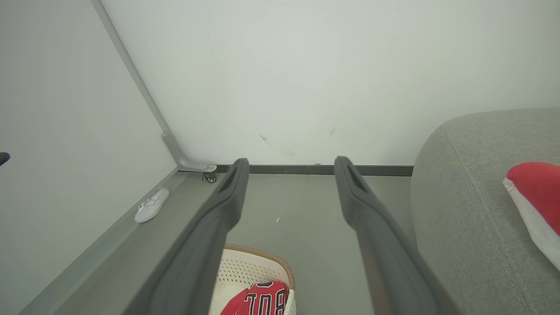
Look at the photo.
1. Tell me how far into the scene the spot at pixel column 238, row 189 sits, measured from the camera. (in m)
approximately 0.091 metres
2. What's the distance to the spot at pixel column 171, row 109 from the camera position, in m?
approximately 0.875 metres
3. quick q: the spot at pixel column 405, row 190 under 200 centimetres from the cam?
yes
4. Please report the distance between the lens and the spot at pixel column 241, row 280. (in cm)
approximately 54.7 centimetres
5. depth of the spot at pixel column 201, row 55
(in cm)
approximately 69.4 centimetres
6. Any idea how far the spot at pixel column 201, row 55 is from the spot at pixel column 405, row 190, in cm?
approximately 78.0 centimetres
